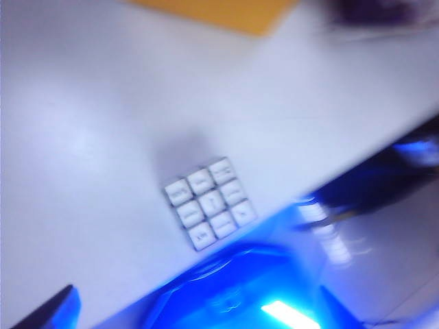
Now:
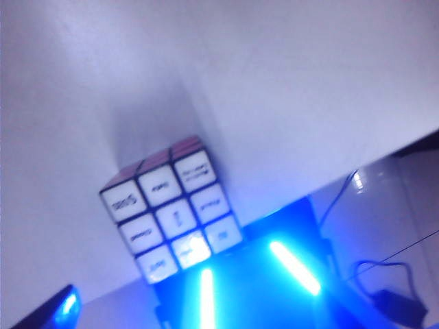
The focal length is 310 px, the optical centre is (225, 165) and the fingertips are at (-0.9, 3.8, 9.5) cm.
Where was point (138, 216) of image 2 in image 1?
[188, 202]
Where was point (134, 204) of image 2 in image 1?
[185, 194]
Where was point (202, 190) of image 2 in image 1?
[227, 183]
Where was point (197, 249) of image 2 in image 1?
[227, 224]
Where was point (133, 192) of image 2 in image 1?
[184, 186]
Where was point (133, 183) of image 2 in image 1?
[184, 180]
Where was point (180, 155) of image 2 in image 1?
[210, 162]
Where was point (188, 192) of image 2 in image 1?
[218, 185]
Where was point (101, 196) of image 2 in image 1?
[164, 190]
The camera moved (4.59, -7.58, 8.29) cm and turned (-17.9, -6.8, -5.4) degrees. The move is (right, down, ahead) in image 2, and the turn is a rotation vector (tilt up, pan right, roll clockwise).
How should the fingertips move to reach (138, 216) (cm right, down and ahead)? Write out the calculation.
Same point in image 1: (188, 202)
Lens distortion: small
With the camera's turn undone = (188, 202) rotated by (17.9, 6.8, 5.4) degrees = (226, 102)
Shift in y = 102 - 216 = -114 px
Pixels from centre = 102 - 165 = -63 px
Depth = (focal length * move down - pixels from centre * move ahead) / shift = (310 * (-7.58) - (-63) * 8.29) / (-114) = (-2349.8 - (-522.27)) / (-114) = -1827.53 / (-114) = 16.0 cm
Right of the camera = (x - centre x) * depth / focal length = (138 - 225) * 16.0 / 310 = -4.5 cm
Down from the camera = (y - centre y) * depth / focal length = (216 - 165) * 16.0 / 310 = 2.6 cm
Offset = (right, down, depth) - fingertips = (-4.5, 2.6, 16.0) - (-0.9, 3.8, 9.5) = (-3.6, -1.2, 6.5) cm
Would closing now pinch that exact spot? no
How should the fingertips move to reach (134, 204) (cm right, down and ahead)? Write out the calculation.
Same point in image 1: (185, 194)
Lens distortion: small
With the camera's turn undone = (185, 194) rotated by (17.9, 6.8, 5.4) degrees = (224, 94)
Shift in y = 94 - 204 = -110 px
Pixels from centre = 94 - 165 = -71 px
Depth = (focal length * move down - pixels from centre * move ahead) / shift = (310 * (-7.58) - (-71) * 8.29) / (-110) = (-2349.8 - (-588.59)) / (-110) = -1761.21 / (-110) = 16.0 cm
Right of the camera = (x - centre x) * depth / focal length = (134 - 225) * 16.0 / 310 = -4.7 cm
Down from the camera = (y - centre y) * depth / focal length = (204 - 165) * 16.0 / 310 = 2.0 cm
Offset = (right, down, depth) - fingertips = (-4.7, 2.0, 16.0) - (-0.9, 3.8, 9.5) = (-3.8, -1.8, 6.5) cm
Would closing now pinch that exact spot? no
